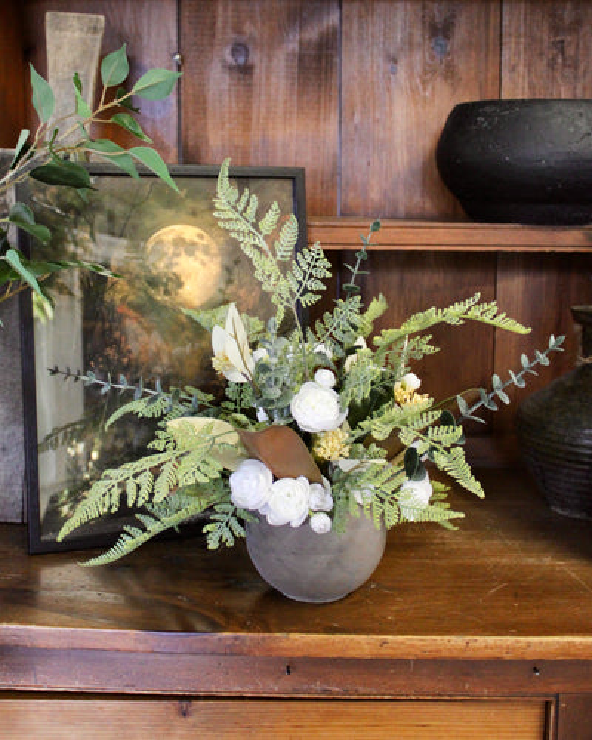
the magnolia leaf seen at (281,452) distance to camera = 118 centimeters
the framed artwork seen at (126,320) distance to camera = 141 centimeters
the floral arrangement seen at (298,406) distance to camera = 117 centimeters
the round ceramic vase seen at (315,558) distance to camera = 123 centimeters
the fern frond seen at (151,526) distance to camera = 122 centimeters
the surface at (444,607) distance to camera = 127 centimeters
